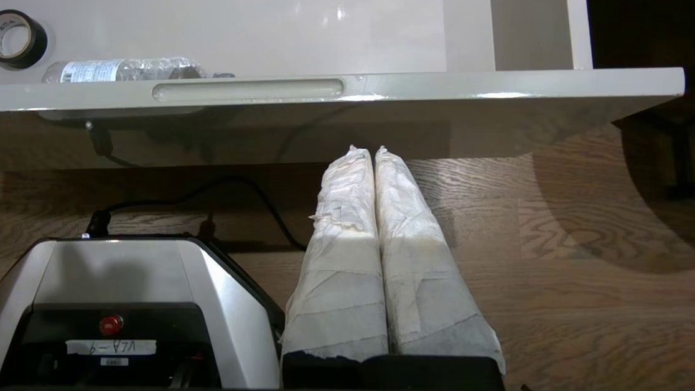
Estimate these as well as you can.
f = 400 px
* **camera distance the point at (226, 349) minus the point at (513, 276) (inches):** -10.8
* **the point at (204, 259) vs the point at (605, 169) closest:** point at (204, 259)
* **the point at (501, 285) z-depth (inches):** 33.0
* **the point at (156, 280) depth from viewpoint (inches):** 22.5
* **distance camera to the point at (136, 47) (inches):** 17.7
